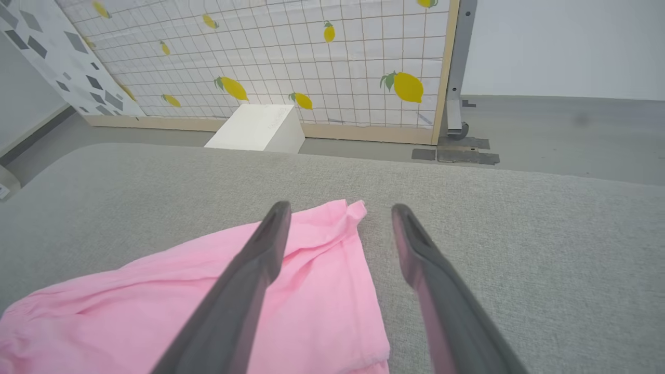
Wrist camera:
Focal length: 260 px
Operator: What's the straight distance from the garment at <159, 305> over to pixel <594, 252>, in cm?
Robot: ~36.9 centimeters
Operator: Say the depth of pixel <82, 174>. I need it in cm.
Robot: ~42.6 centimeters
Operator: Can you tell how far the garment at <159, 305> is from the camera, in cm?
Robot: ~21.6 centimeters
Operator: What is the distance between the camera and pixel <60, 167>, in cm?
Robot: ~47.0 centimeters
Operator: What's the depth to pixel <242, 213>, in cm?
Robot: ~29.5 centimeters
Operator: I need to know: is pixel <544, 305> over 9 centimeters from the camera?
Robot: yes
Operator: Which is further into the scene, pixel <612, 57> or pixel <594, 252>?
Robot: pixel <612, 57>
